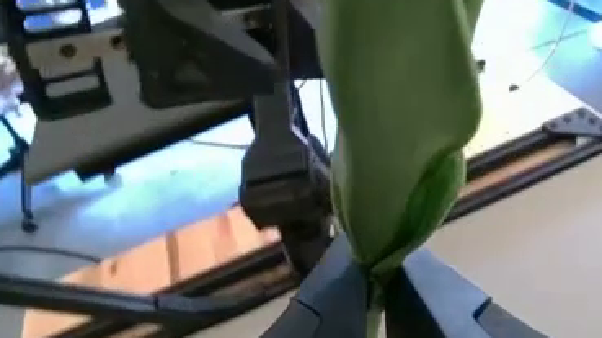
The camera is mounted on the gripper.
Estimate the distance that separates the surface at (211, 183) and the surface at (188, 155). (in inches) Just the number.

11.2

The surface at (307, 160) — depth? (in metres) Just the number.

0.493

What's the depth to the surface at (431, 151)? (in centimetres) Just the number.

8.0

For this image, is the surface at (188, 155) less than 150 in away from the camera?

yes

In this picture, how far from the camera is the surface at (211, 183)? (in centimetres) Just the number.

219.3

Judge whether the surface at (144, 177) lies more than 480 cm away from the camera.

no

